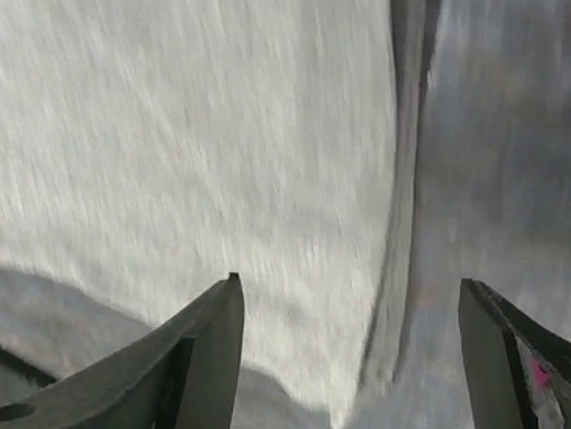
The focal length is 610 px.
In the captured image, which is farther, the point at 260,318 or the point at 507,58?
the point at 260,318

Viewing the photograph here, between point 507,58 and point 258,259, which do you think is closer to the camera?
point 507,58

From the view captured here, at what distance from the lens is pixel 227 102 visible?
187mm

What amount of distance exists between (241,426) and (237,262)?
10.2 centimetres

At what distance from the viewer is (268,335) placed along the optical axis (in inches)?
9.28

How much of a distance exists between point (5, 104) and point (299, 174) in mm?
132

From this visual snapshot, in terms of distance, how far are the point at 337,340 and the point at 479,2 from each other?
0.412 feet

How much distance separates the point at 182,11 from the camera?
18.1 centimetres

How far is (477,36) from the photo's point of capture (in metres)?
0.139

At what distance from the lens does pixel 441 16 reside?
14.1cm

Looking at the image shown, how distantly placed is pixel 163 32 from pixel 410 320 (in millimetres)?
117

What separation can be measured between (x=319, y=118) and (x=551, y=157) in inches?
2.50

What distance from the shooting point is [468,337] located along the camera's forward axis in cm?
13.5

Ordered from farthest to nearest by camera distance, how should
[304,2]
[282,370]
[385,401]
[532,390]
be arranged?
[282,370] > [385,401] > [304,2] > [532,390]

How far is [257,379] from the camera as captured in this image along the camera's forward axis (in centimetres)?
25.8

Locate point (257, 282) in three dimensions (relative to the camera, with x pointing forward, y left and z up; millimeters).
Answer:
(221, 10, -24)

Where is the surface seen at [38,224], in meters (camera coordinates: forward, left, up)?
(0.283, 0.108, -0.004)

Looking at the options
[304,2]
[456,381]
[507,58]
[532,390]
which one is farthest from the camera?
[456,381]

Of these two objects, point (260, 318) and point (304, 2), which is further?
point (260, 318)

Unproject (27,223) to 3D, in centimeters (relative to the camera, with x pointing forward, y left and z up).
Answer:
(28.7, 11.4, -0.4)

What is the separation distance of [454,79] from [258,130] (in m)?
0.063

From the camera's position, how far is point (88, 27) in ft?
0.666

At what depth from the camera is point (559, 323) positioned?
0.541ft
